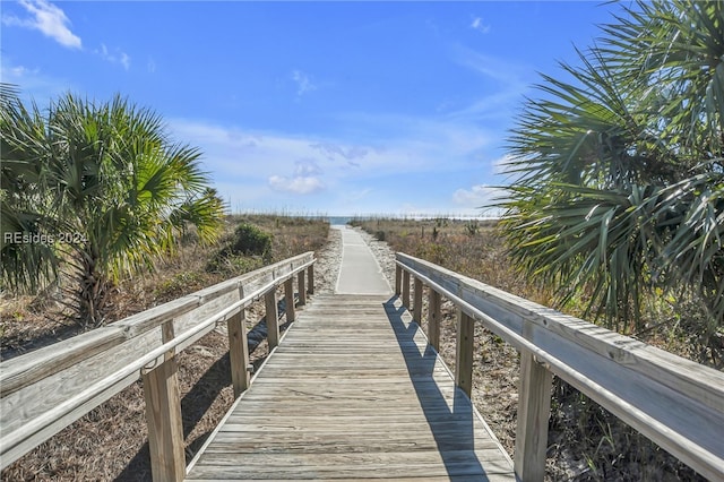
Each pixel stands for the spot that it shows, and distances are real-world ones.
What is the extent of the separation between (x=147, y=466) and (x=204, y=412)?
0.61 metres

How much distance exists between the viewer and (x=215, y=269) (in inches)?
313

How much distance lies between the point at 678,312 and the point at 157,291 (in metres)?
6.89

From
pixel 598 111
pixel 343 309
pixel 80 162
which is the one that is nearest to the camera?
pixel 598 111

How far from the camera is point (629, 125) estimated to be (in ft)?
8.31

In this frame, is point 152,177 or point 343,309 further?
point 343,309

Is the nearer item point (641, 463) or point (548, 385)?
point (548, 385)

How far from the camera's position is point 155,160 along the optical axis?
4.67 m

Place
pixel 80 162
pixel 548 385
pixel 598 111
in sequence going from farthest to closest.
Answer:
pixel 80 162 → pixel 598 111 → pixel 548 385

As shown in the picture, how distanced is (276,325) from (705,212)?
3789 mm

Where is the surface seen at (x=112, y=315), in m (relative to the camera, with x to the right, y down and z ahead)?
(-3.54, 1.05, 4.99)

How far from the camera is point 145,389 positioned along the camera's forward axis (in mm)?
1796

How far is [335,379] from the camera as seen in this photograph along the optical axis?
3334 millimetres

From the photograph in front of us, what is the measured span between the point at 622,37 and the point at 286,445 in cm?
399

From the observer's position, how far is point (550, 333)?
177cm

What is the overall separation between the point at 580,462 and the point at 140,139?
570cm

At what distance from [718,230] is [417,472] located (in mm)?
2189

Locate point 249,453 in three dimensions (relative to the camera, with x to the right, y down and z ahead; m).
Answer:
(-0.72, 1.36, 2.25)

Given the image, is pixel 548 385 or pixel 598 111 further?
pixel 598 111

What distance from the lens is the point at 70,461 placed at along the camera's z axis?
263 centimetres

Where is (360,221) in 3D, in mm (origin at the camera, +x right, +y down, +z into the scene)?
(-256, -2984, 52969)

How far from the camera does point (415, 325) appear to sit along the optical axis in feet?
16.6

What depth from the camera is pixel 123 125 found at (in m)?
4.57
